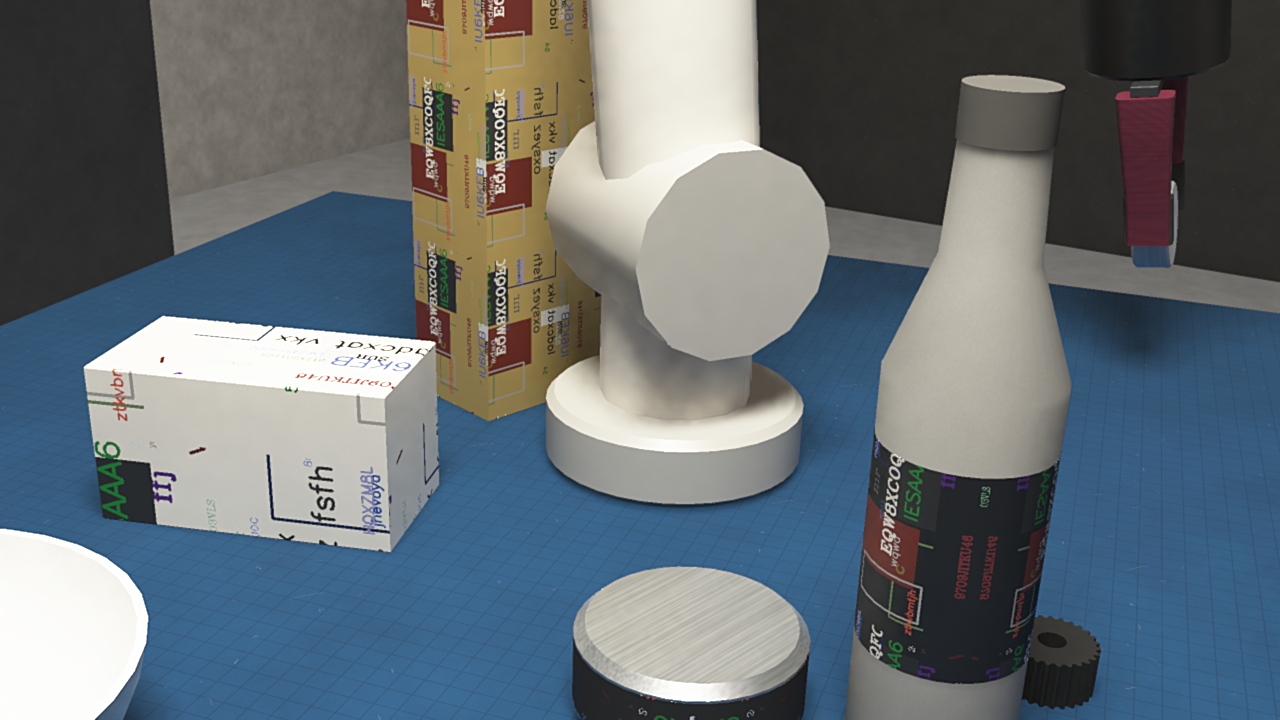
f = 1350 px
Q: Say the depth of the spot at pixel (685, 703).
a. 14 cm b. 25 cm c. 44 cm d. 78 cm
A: c
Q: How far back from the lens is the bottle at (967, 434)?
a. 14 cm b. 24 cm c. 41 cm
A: c
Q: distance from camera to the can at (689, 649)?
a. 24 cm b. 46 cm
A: b
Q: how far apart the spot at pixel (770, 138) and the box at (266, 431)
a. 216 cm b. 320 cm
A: b
